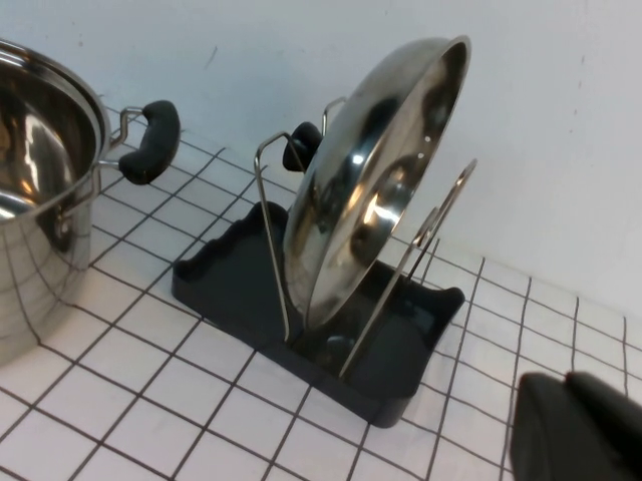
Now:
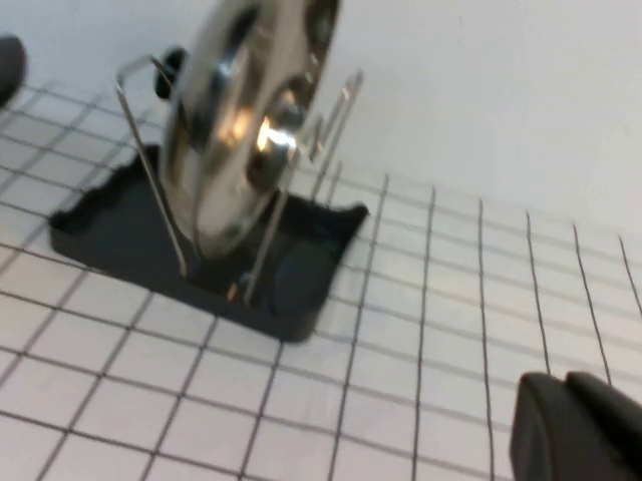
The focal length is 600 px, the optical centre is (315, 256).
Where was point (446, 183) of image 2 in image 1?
[544, 277]
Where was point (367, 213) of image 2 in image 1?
[463, 300]
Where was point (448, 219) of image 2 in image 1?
[543, 315]
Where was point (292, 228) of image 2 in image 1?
[388, 304]
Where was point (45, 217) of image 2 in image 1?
[169, 263]
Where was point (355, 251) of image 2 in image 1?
[447, 336]
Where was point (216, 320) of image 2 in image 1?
[309, 389]
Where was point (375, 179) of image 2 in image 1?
[472, 262]
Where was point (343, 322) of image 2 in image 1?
[429, 411]
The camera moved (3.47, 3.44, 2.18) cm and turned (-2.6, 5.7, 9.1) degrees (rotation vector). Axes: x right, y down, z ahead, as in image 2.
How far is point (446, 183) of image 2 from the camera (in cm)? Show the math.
Same point in image 1: (544, 277)
Lens distortion: small
Corrected for the turn = (544, 277) rotated by (2.6, -5.7, -9.1) degrees = (477, 219)
Shift in y = 219 - 183 = 36 px
Pixels from centre = 219 - 256 = -37 px
Depth = (focal length * move down - pixels from centre * move ahead) / shift = (600 * 3.44 - (-37) * 2.18) / 36 = (2064 - (-80.66)) / 36 = 2144.66 / 36 = 59.6 cm
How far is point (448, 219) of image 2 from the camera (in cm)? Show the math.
Same point in image 1: (543, 315)
Lens distortion: small
Corrected for the turn = (543, 315) rotated by (2.6, -5.7, -9.1) degrees = (481, 255)
Shift in y = 255 - 219 = 36 px
Pixels from centre = 255 - 256 = -1 px
Depth = (focal length * move down - pixels from centre * move ahead) / shift = (600 * 3.44 - (-1) * 2.18) / 36 = (2064 - (-2.18)) / 36 = 2066.18 / 36 = 57.4 cm
